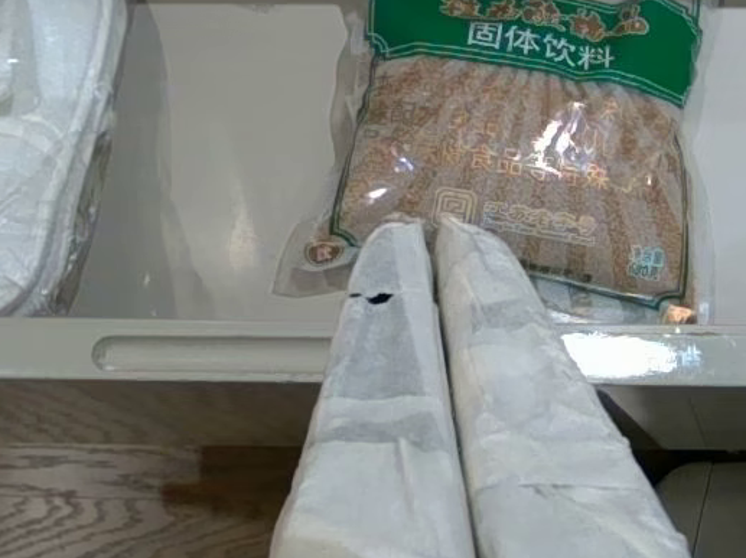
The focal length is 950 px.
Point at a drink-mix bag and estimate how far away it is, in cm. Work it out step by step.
Position in the image: (524, 130)
Edges: (360, 39), (687, 99)
Apparent size = sqrt((687 - 360)^2 + (99 - 39)^2) = 332 px
True size: about 19.0 cm
Distance from the camera = focal length * true size / apparent size = 950 * 19.0 / 332 = 54.4 cm
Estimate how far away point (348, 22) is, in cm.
58.5
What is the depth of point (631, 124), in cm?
51.6
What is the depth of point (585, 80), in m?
0.521
